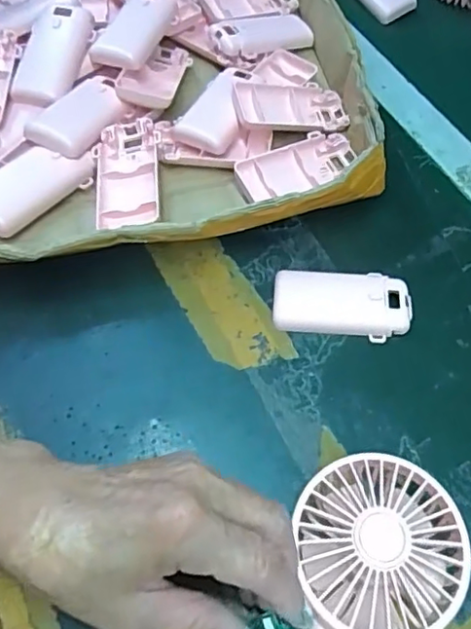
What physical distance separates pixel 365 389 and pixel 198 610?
168mm

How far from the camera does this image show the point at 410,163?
0.462 m

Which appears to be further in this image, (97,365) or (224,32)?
(224,32)

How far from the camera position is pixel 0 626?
1.064 feet

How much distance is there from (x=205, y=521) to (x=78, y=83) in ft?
1.210

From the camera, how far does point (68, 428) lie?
36.7 centimetres

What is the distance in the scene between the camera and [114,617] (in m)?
0.254

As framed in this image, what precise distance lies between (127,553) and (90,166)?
28.6 centimetres

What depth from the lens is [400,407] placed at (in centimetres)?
36.9

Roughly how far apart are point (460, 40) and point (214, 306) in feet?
2.172

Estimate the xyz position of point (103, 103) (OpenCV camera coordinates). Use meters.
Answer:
(-0.103, -0.167, 0.459)

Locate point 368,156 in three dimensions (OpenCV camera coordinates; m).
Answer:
(0.092, -0.109, 0.384)

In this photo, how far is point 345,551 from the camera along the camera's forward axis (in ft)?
0.948

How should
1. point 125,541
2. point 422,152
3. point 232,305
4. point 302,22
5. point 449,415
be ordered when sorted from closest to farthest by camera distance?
point 125,541 → point 449,415 → point 232,305 → point 422,152 → point 302,22

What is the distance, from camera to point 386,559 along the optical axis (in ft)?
0.938

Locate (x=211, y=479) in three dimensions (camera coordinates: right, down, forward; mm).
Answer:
(-9, 70, 265)

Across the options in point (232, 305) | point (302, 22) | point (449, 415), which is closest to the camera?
point (449, 415)

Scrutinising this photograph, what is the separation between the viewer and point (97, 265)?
0.433 m

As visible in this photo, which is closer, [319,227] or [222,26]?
[319,227]

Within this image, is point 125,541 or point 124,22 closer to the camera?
point 125,541

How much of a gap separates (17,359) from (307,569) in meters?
0.220

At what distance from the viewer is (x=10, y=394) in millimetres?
380

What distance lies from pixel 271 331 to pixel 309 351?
0.029 meters
